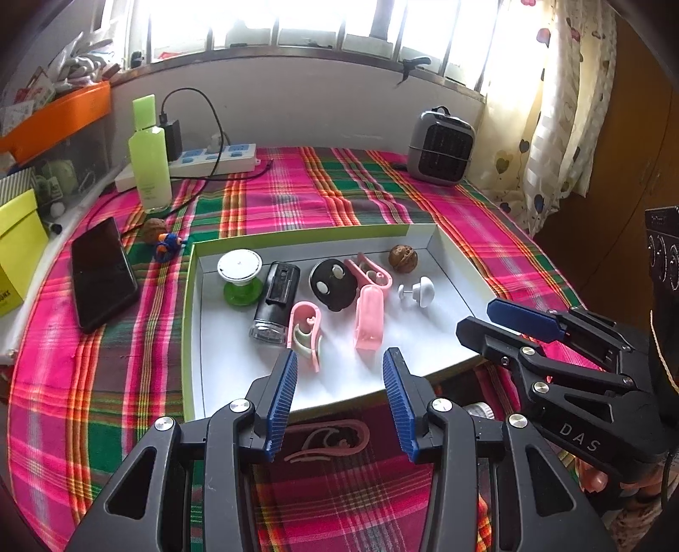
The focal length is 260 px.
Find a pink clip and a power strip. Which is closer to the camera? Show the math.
Pink clip: pixel (305, 336), depth ≈ 17.4 cm
Power strip: pixel (194, 163), depth ≈ 32.4 cm
Comparison: 17.4 < 32.4
Closer to the camera: pink clip
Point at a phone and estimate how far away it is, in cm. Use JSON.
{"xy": [114, 288], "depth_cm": 17.5}
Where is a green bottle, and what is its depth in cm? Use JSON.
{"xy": [147, 142], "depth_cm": 20.6}
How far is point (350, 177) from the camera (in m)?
0.390
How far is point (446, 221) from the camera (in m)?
0.337
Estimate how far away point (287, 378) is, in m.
0.099
